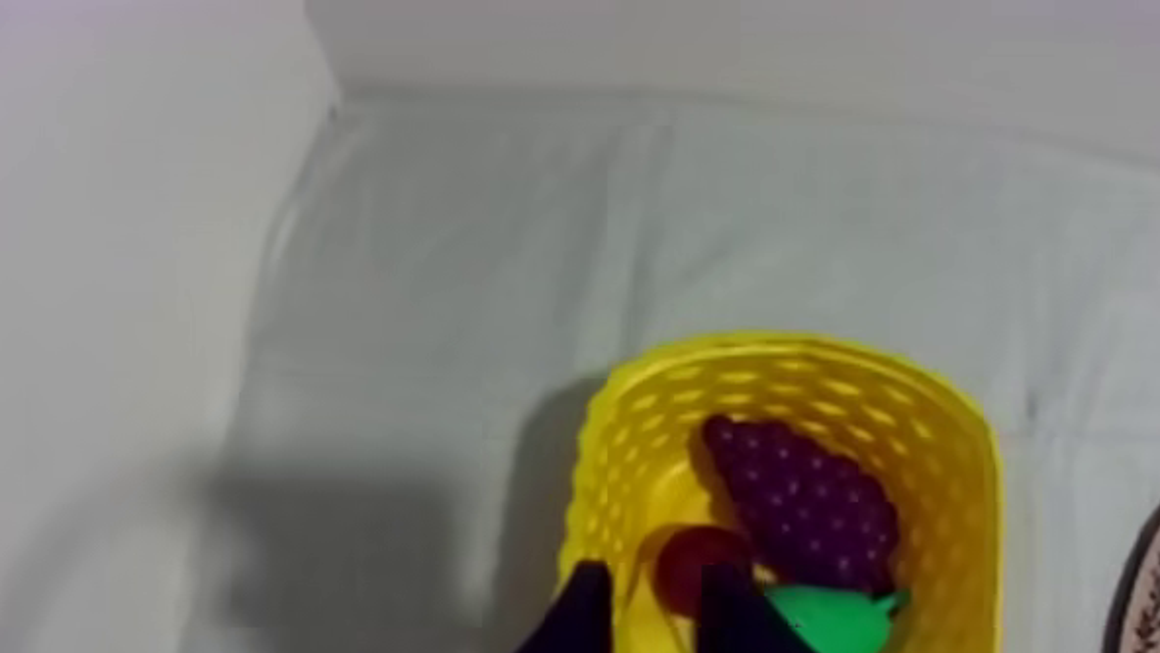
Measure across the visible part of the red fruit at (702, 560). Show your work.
True size ~ 5.2 cm
Edges: (659, 595), (737, 533)
Apparent size = sqrt((737 - 659)**2 + (595 - 533)**2) = 100 px
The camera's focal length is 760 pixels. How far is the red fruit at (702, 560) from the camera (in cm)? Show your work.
Distance from the camera = focal length * true size / apparent size = 760 * 5.2 / 100 = 39.5 cm
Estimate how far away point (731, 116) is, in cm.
51.7
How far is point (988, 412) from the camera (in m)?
0.43
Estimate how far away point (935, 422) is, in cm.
34.5
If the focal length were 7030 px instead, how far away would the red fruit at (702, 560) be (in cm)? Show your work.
Distance from the camera = focal length * true size / apparent size = 7030 * 5.2 / 100 = 365.6 cm
